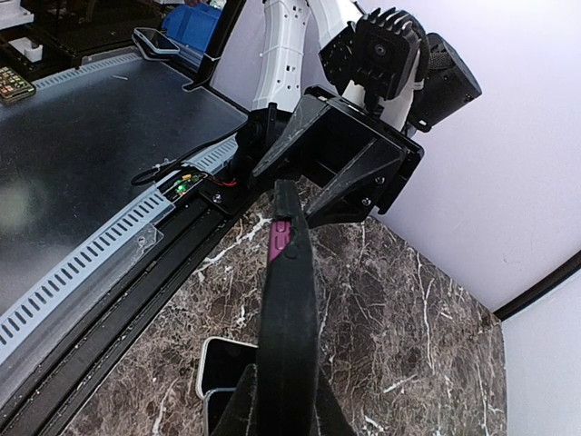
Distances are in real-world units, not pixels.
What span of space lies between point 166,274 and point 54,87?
0.445m

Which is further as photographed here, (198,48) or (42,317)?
(198,48)

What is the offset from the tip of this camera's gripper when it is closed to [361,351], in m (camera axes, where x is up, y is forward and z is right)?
(-0.143, 0.326, 0.117)

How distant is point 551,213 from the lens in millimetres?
531

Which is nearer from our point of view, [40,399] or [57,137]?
[40,399]

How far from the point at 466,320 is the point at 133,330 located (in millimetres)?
656

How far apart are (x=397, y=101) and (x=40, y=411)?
1.340 ft

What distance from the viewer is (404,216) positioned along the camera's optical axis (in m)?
0.693

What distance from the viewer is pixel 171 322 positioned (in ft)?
1.069

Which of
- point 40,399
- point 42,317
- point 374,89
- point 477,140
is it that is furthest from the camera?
point 477,140

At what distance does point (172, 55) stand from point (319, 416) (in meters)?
0.824

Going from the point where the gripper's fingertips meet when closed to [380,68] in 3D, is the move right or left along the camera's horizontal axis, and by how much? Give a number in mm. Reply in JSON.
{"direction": "right", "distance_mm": 58}

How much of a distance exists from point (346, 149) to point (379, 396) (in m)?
0.359

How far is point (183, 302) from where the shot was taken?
348mm

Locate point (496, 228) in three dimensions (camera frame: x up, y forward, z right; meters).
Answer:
(-0.022, 0.612, 0.503)

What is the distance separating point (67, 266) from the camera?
0.298m

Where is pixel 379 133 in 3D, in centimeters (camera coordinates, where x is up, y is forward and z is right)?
(5.7, 19.6, 6.5)

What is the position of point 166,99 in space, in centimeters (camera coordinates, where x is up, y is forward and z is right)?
(24.7, 58.3, -23.9)

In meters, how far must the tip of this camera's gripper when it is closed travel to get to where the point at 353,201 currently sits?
0.146

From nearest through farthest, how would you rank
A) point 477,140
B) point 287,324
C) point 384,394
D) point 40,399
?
point 287,324
point 40,399
point 384,394
point 477,140

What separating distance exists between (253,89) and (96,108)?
352 mm

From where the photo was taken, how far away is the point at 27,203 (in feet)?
1.016

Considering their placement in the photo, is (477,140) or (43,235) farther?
(477,140)

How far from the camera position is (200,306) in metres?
0.356

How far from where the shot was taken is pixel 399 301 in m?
0.529

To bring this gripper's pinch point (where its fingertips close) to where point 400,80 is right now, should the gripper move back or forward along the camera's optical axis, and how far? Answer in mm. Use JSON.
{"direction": "forward", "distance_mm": 67}

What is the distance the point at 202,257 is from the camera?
0.402 metres
